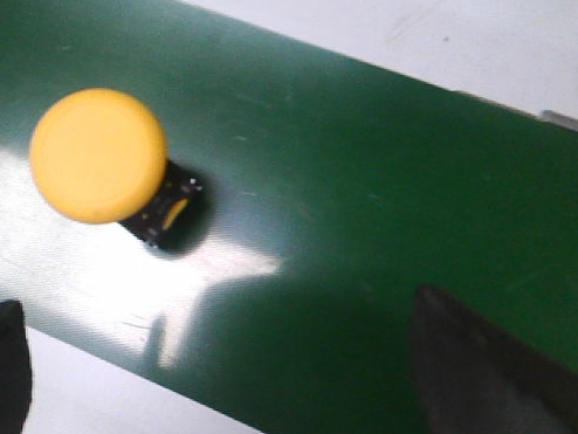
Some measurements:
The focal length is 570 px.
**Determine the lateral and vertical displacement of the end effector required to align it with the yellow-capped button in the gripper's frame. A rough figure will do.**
Depth aside, aligning with the yellow-capped button needs a move of 3 cm to the left and 3 cm up.

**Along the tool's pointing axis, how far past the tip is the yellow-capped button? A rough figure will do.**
The axial distance from the jaws to the yellow-capped button is 4 cm.

